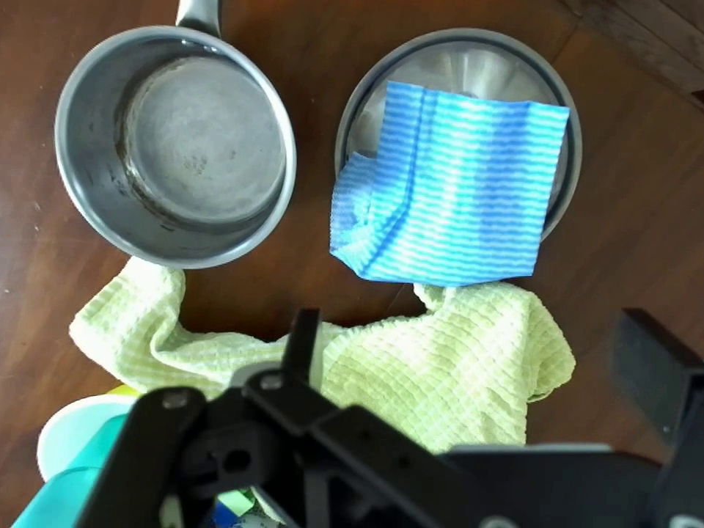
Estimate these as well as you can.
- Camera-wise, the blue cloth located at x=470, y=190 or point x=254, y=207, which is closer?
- the blue cloth located at x=470, y=190
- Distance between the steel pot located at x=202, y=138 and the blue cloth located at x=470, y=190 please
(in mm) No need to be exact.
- 210 mm
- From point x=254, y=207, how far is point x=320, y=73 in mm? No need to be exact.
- 115 mm
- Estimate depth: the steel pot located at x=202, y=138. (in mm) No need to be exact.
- 422 mm
